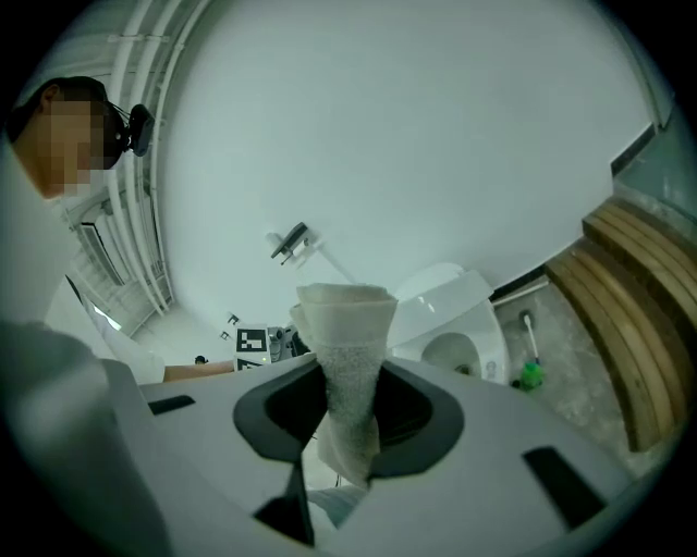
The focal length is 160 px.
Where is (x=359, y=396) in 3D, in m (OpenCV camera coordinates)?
(0.006, 0.068, 0.082)

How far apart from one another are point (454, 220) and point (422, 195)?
0.189 m

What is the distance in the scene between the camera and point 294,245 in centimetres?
91.6

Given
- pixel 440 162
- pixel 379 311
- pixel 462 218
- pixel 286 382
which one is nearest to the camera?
pixel 286 382

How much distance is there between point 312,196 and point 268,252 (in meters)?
0.530

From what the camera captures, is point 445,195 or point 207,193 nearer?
point 445,195

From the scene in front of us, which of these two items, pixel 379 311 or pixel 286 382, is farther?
pixel 379 311

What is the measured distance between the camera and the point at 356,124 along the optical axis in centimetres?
51.7

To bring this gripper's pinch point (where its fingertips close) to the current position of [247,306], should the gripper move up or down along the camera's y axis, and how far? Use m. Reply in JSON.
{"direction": "down", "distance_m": 0.264}

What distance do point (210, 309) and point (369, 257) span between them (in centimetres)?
263.0

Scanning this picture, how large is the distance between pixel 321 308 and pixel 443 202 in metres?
0.755

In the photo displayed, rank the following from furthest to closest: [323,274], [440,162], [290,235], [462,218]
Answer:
[323,274]
[290,235]
[462,218]
[440,162]

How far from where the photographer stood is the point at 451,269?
59.9 centimetres

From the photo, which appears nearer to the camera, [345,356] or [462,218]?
[345,356]

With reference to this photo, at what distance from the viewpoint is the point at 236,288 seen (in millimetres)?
1464

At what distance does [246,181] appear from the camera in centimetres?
77.2

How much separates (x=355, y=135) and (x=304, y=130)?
23.3cm

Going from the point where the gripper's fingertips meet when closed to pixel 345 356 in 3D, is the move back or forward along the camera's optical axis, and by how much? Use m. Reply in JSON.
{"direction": "back", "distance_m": 0.026}

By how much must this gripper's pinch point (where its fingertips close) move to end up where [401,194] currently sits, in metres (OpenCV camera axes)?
(0.230, -0.409, 0.539)

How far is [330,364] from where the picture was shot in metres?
0.083

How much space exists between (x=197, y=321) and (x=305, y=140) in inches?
163.28

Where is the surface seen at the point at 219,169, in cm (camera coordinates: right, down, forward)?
(-80.2, -66.9, 75.4)

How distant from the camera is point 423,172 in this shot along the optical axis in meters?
0.569

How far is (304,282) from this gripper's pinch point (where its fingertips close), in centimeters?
106.5

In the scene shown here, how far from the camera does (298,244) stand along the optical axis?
36.00 inches

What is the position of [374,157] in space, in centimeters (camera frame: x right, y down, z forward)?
(10.2, -49.1, 58.4)

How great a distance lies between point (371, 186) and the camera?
658 mm
